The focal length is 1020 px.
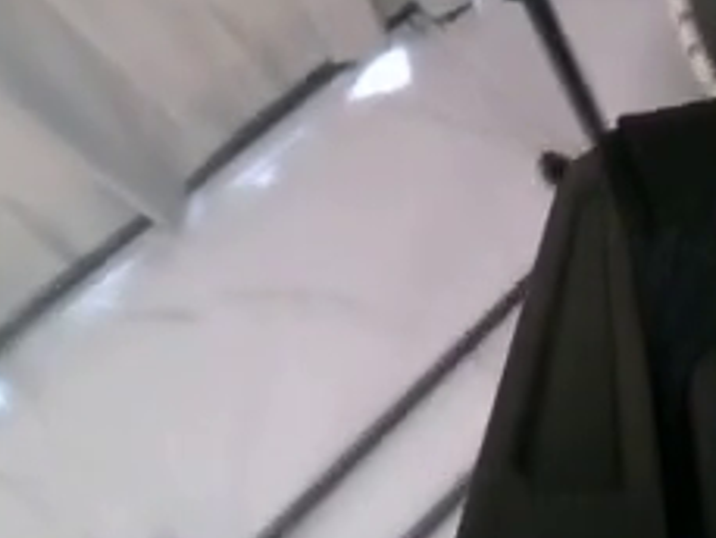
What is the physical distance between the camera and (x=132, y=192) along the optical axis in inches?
61.28

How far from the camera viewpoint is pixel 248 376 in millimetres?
1418

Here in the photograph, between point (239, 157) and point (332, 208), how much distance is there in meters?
0.221

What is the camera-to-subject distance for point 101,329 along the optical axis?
1598 mm

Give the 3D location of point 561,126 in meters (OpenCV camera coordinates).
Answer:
(0.285, -0.198, 1.390)

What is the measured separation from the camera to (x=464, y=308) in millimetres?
1308

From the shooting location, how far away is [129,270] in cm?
163.8

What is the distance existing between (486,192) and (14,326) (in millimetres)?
755

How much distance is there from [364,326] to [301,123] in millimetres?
418

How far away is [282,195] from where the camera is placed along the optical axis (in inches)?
62.00

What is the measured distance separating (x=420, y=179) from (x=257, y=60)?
33.9 centimetres

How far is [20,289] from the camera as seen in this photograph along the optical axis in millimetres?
1638

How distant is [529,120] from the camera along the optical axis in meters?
1.428

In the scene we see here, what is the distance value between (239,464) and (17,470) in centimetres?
36.0

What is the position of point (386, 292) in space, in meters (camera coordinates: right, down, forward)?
(0.044, 0.031, 1.382)

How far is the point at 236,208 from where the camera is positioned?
5.270 ft

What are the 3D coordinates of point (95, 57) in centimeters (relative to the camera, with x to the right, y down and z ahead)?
(-35.5, -29.5, 148.3)

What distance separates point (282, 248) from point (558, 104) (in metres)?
0.447
